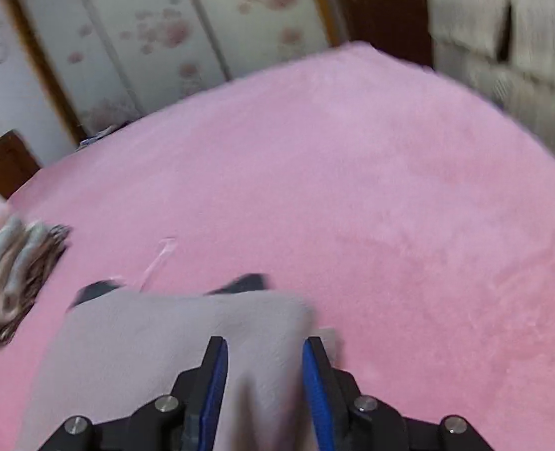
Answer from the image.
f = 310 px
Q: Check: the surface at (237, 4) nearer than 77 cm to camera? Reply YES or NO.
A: NO.
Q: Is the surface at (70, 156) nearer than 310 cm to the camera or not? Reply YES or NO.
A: YES.
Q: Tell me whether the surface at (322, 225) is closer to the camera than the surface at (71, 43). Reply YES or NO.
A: YES.
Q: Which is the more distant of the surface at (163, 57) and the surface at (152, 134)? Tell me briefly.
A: The farther one is the surface at (163, 57).
